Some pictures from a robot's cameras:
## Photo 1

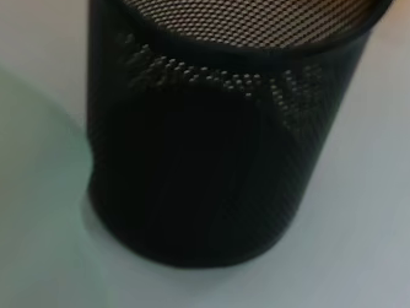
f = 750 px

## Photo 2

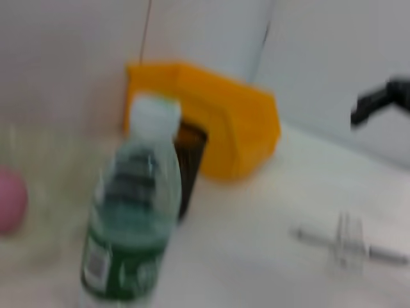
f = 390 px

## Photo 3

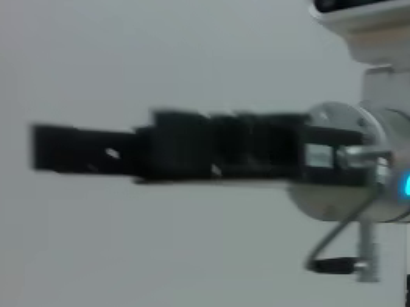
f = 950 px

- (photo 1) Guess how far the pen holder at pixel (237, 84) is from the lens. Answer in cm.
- Roughly 18.2cm.
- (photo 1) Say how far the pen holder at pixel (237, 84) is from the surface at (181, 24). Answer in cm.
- 8.2cm or so.
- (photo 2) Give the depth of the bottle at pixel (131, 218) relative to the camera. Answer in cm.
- About 25.4cm.
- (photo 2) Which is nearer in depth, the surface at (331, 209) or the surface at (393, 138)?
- The surface at (331, 209) is closest.
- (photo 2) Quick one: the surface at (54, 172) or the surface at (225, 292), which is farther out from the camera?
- My answer is the surface at (54, 172).
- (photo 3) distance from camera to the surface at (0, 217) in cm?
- That's 90.4cm.
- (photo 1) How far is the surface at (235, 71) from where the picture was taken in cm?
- I'd say 17.7cm.
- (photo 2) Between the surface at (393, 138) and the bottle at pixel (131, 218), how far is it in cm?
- approx 69.9cm
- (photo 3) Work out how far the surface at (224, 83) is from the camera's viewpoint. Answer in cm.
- 86.2cm or so.
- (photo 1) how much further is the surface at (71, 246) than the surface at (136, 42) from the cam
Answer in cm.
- Estimated 4.0cm.
